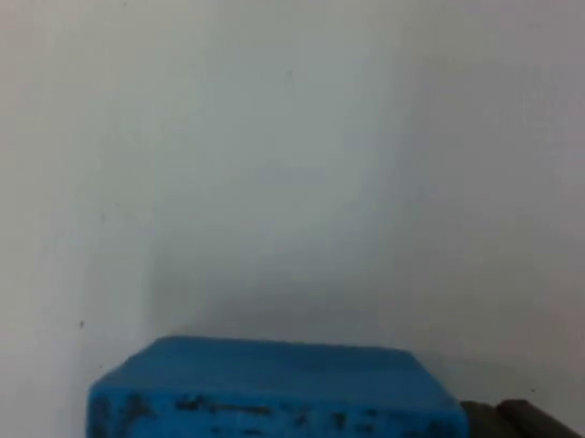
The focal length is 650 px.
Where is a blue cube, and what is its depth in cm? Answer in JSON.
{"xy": [273, 425], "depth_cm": 8.1}
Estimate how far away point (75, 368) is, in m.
0.138
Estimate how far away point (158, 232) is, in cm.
13.5
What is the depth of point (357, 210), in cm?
13.0
